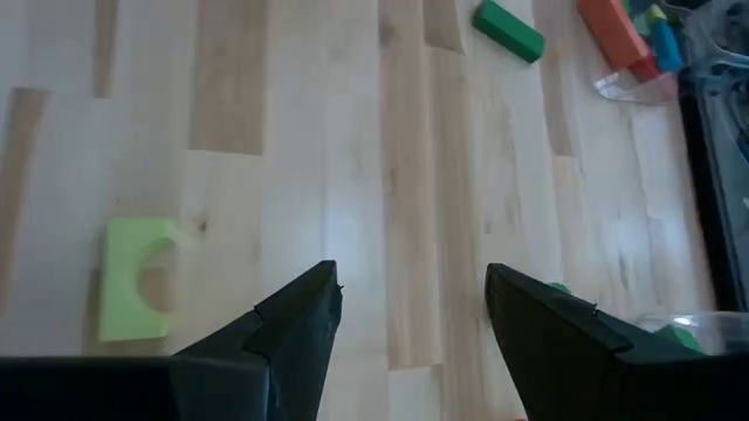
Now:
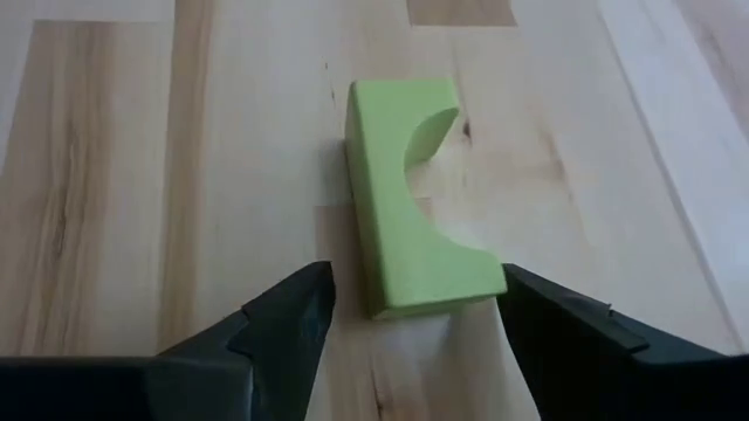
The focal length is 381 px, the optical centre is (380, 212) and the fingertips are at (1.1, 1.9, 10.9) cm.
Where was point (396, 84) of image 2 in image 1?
[136, 223]
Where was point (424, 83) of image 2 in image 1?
[153, 223]
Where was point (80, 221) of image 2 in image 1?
out of view
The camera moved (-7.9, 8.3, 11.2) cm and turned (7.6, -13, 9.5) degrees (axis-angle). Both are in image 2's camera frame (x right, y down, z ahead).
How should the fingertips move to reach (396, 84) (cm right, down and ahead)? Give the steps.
In image 1: (136, 223)
Lens distortion: small
With the camera's turn undone = (136, 223) rotated by (-7.6, 13, -9.5) degrees = (249, 300)
Parallax in y = 300 - 84 = 216 px
Pixels from centre = 300 - 212 = 88 px
Depth = (focal length * move down - pixels from centre * move ahead) / parallax = (381 * 8.3 - 88 * 11.2) / 216 = (3162.3 - 985.6) / 216 = 2176.7 / 216 = 10.1 cm
Right of the camera = (x - centre x) * depth / focal length = (396 - 380) * 10.1 / 381 = 0.4 cm
Down from the camera = (y - centre y) * depth / focal length = (84 - 212) * 10.1 / 381 = -3.4 cm
Offset = (right, down, depth) - fingertips = (0.4, -3.4, 10.1) - (1.1, 1.9, 10.9) = (-0.7, -5.3, -0.8) cm
Would closing now pinch that exact spot? no
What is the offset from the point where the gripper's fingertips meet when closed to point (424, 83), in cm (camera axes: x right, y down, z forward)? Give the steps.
In image 1: (153, 223)
Lens distortion: small
With the camera's turn undone = (153, 223) rotated by (-7.6, 13, -9.5) degrees = (263, 298)
Parallax in y = 298 - 83 = 215 px
Pixels from centre = 298 - 212 = 86 px
Depth = (focal length * move down - pixels from centre * move ahead) / parallax = (381 * 8.3 - 86 * 11.2) / 215 = (3162.3 - 963.2) / 215 = 2199.1 / 215 = 10.2 cm
Right of the camera = (x - centre x) * depth / focal length = (424 - 380) * 10.2 / 381 = 1.2 cm
Down from the camera = (y - centre y) * depth / focal length = (83 - 212) * 10.2 / 381 = -3.5 cm
Offset = (right, down, depth) - fingertips = (1.2, -3.5, 10.2) - (1.1, 1.9, 10.9) = (0.1, -5.4, -0.7) cm
Would closing now pinch that exact spot? no
